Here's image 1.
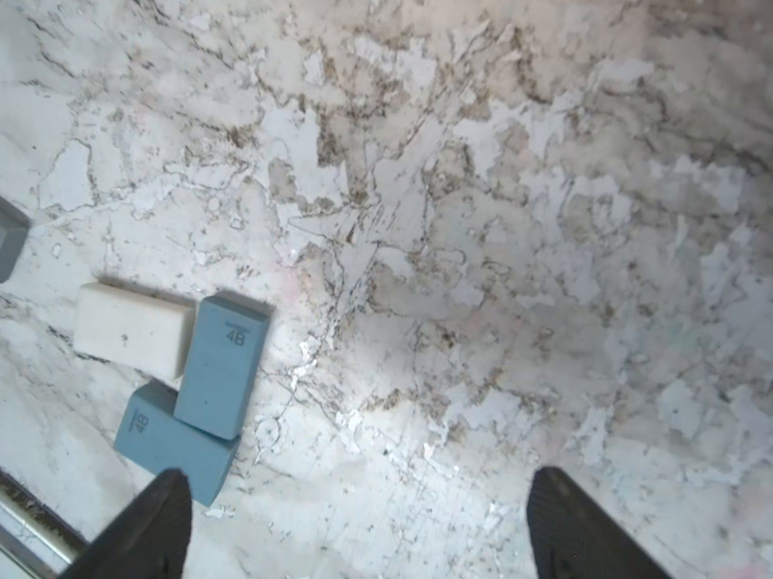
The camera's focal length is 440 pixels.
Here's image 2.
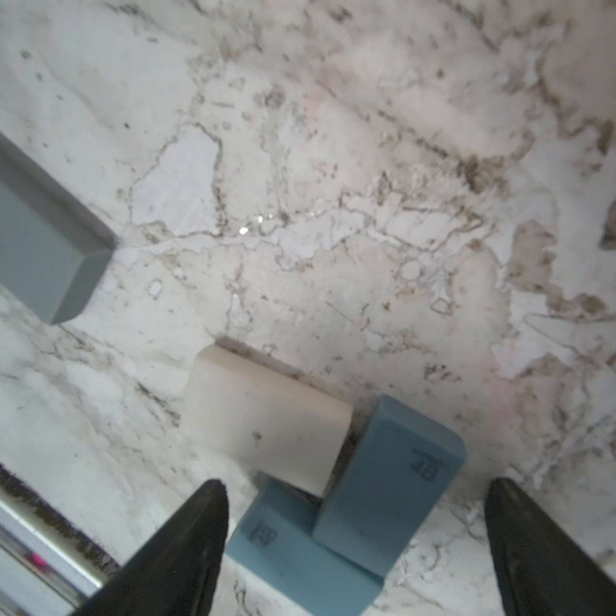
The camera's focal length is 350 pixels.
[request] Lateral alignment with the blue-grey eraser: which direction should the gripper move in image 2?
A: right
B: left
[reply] A
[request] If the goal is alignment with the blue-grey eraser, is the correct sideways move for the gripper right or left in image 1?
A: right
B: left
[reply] B
